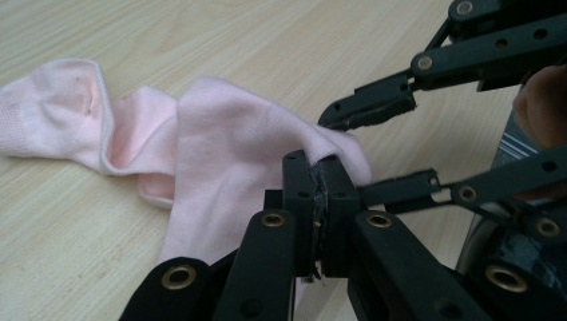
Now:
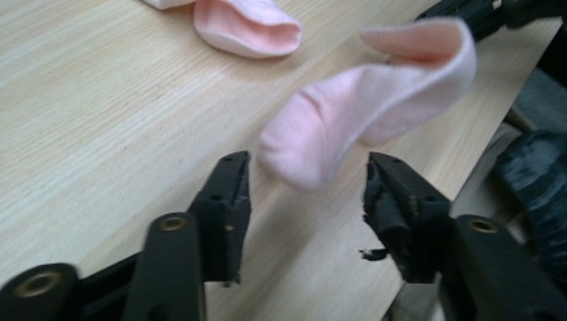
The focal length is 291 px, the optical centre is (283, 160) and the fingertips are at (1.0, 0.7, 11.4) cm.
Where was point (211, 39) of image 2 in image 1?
[154, 202]
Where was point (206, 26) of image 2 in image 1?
[149, 192]
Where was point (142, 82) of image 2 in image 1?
[87, 260]
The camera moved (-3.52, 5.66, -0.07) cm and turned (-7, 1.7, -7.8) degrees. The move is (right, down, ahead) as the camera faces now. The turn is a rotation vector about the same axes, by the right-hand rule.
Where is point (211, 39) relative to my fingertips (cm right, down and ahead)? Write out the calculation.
Match in image 1: (154, 202)
Lens distortion: small
With the camera's turn undone = (154, 202) rotated by (7, -1.7, 7.8) degrees = (142, 148)
Disparity in y = 148 - 39 = 109 px
Pixels from centre = 148 - 160 = -12 px
Depth = (focal length * move down - pixels from centre * move ahead) / disparity = (291 * 5.66 - (-12) * (-0.07)) / 109 = (1647.06 - 0.84) / 109 = 1646.22 / 109 = 15.1 cm
Right of the camera = (x - centre x) * depth / focal length = (211 - 283) * 15.1 / 291 = -3.7 cm
Down from the camera = (y - centre y) * depth / focal length = (39 - 160) * 15.1 / 291 = -6.3 cm
Offset = (right, down, depth) - fingertips = (-3.7, -6.3, 15.1) - (1.0, 0.7, 11.4) = (-4.7, -7.0, 3.7) cm
Between the fingers? no
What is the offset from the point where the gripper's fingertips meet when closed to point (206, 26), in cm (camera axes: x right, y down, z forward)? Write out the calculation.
Match in image 1: (149, 192)
Lens distortion: small
With the camera's turn undone = (149, 192) rotated by (7, -1.7, 7.8) degrees = (138, 137)
Disparity in y = 137 - 26 = 111 px
Pixels from centre = 137 - 160 = -23 px
Depth = (focal length * move down - pixels from centre * move ahead) / disparity = (291 * 5.66 - (-23) * (-0.07)) / 111 = (1647.06 - 1.61) / 111 = 1645.45 / 111 = 14.8 cm
Right of the camera = (x - centre x) * depth / focal length = (206 - 283) * 14.8 / 291 = -3.9 cm
Down from the camera = (y - centre y) * depth / focal length = (26 - 160) * 14.8 / 291 = -6.8 cm
Offset = (right, down, depth) - fingertips = (-3.9, -6.8, 14.8) - (1.0, 0.7, 11.4) = (-4.9, -7.5, 3.4) cm
Between the fingers? no
